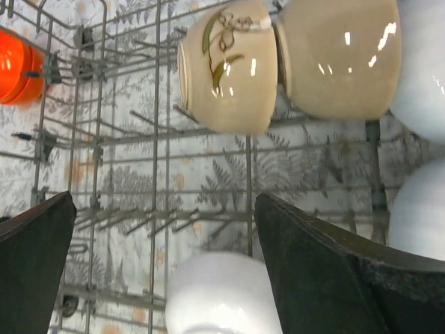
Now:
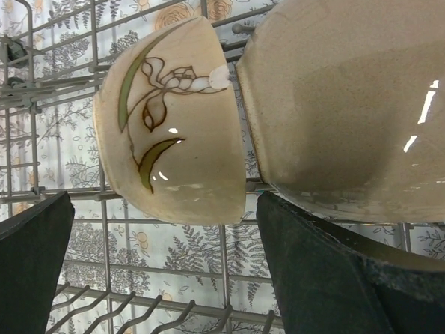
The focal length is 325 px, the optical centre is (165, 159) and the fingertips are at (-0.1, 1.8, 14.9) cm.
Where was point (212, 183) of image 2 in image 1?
[257, 86]
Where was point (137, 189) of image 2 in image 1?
[209, 90]
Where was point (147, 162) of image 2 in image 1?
[219, 71]
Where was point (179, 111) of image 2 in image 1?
[241, 40]
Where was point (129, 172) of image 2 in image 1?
[205, 79]
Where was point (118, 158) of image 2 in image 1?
[199, 71]
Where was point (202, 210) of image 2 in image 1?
[248, 109]
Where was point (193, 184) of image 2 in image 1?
[245, 86]
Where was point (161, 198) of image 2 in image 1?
[224, 95]
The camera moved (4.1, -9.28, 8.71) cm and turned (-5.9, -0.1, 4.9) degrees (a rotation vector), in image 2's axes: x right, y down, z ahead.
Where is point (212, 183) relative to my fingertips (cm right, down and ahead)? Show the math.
Match in image 1: (257, 86)
Lens distortion: small
Without the rotation = (257, 86) rotated by (5.9, 0.1, -4.9) degrees = (252, 42)
Shift in y = 42 - 183 = -141 px
Pixels from centre = 42 - 159 = -117 px
Depth = (focal length * move down - pixels from centre * move ahead) / shift = (325 * (-9.28) - (-117) * 8.71) / (-141) = (-3016 - (-1019.07)) / (-141) = -1996.93 / (-141) = 14.2 cm
Right of the camera = (x - centre x) * depth / focal length = (212 - 165) * 14.2 / 325 = 2.1 cm
Down from the camera = (y - centre y) * depth / focal length = (183 - 159) * 14.2 / 325 = 1.0 cm
From the fingertips = (right, down, depth) - fingertips = (2.1, 1.0, 14.2) - (-0.1, 1.8, 14.9) = (2.2, -0.8, -0.7) cm
Between the fingers? maybe
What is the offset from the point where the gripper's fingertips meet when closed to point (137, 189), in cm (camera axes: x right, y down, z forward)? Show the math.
Match in image 1: (209, 90)
Lens distortion: small
Without the rotation = (209, 90) rotated by (5.9, 0.1, -4.9) degrees = (203, 50)
Shift in y = 50 - 189 = -139 px
Pixels from centre = 50 - 159 = -109 px
Depth = (focal length * move down - pixels from centre * move ahead) / shift = (325 * (-9.28) - (-109) * 8.71) / (-139) = (-3016 - (-949.39)) / (-139) = -2066.61 / (-139) = 14.9 cm
Right of the camera = (x - centre x) * depth / focal length = (137 - 165) * 14.9 / 325 = -1.3 cm
Down from the camera = (y - centre y) * depth / focal length = (189 - 159) * 14.9 / 325 = 1.4 cm
From the fingertips = (right, down, depth) - fingertips = (-1.3, 1.4, 14.9) - (-0.1, 1.8, 14.9) = (-1.2, -0.4, 0.0) cm
Between the fingers? yes
